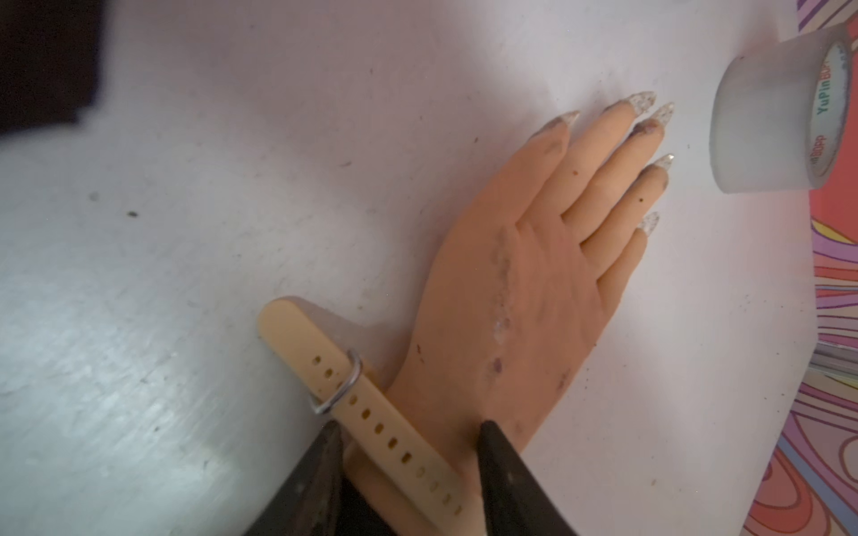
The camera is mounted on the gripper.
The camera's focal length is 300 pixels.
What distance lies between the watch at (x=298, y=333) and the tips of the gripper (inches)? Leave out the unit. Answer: 1.9
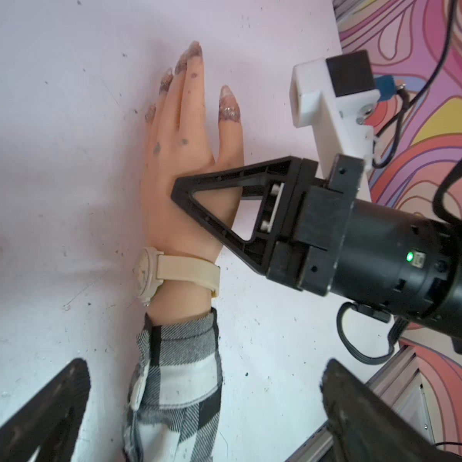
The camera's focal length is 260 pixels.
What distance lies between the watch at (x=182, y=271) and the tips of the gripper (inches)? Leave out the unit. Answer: 3.1
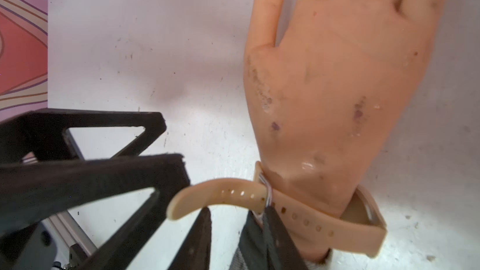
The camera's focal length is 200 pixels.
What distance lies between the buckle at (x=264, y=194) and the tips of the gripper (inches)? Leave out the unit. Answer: 0.6
